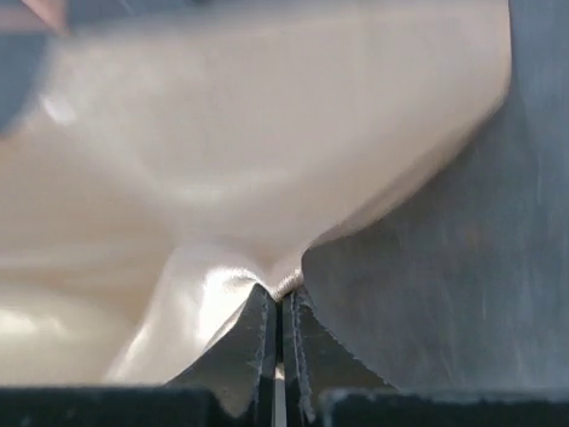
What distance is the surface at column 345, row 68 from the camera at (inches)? Approx. 18.4 inches.
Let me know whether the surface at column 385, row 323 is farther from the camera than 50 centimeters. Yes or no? No.
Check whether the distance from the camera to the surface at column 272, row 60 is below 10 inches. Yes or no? No.
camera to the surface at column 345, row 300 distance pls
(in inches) Approx. 15.1 inches.
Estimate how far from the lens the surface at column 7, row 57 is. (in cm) Approx. 62.1 centimeters.
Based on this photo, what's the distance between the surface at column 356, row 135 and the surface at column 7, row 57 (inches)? Approx. 17.3 inches.
